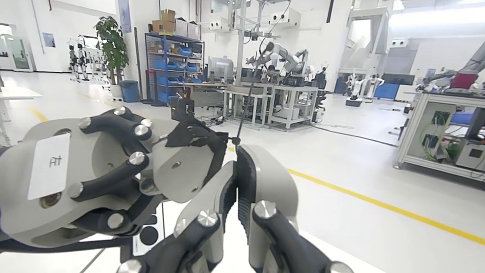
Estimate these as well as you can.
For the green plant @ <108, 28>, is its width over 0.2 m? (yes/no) Yes
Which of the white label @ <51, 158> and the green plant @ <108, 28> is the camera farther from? green plant
